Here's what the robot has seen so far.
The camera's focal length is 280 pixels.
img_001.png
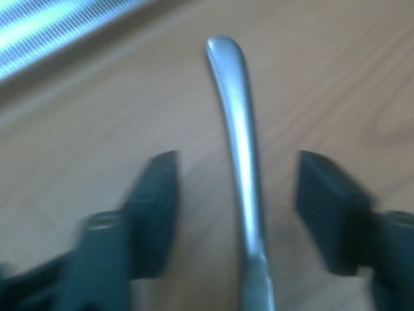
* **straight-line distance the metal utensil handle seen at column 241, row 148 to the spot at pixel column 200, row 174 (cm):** 2.1
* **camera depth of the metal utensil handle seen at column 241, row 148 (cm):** 12.6
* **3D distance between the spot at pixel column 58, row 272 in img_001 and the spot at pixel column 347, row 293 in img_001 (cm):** 10.7
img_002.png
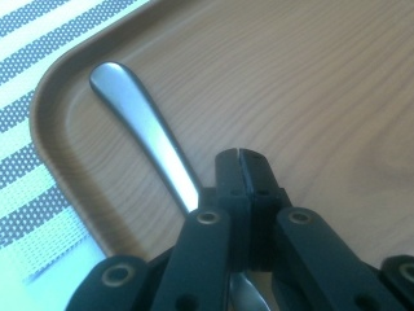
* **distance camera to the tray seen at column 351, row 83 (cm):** 12.7
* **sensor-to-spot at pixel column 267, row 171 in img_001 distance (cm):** 12.6
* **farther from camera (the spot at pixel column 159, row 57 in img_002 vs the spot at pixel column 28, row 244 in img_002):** spot at pixel column 159, row 57 in img_002
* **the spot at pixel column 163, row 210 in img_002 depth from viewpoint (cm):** 11.0
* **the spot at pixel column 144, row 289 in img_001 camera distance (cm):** 10.4
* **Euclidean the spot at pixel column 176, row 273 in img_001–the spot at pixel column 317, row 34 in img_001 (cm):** 14.2
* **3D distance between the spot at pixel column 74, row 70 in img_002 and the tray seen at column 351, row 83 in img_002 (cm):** 12.4
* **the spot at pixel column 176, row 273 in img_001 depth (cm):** 11.0
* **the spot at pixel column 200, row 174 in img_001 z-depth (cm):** 12.3
